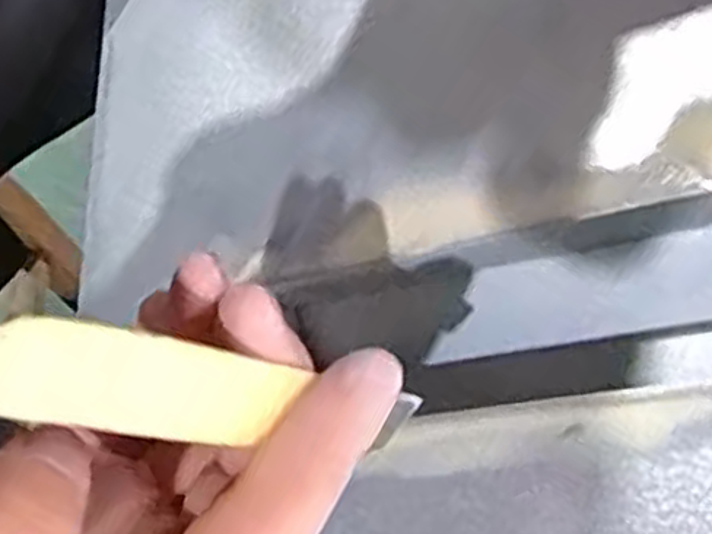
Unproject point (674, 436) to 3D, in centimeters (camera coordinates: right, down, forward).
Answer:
(8.0, 4.3, 24.1)

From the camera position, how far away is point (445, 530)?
0.264 m

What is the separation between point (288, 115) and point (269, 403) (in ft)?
0.494

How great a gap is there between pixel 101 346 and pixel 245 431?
0.040 meters

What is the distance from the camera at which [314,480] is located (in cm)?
20.1

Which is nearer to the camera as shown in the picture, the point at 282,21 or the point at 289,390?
the point at 289,390

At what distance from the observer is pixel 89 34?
0.446m

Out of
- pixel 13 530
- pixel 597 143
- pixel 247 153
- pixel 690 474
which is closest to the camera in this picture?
pixel 13 530

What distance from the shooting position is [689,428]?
0.241m

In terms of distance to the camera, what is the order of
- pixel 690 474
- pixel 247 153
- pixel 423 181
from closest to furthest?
pixel 690 474 → pixel 423 181 → pixel 247 153

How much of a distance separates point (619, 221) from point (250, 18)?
162 millimetres

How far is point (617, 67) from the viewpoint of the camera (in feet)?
0.923

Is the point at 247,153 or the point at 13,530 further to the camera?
the point at 247,153

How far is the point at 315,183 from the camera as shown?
32.4 cm

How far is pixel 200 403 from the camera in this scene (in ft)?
0.667

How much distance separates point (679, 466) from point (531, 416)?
4.1 cm

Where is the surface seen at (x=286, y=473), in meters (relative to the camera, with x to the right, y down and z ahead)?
(-0.015, 0.043, 0.200)

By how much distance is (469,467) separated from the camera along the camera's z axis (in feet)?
0.876

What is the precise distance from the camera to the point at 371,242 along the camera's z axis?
0.304 meters

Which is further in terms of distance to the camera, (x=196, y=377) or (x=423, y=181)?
(x=423, y=181)

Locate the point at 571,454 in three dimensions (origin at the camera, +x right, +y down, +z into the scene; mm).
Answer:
(57, 50, 254)

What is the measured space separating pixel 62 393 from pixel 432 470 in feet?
0.399
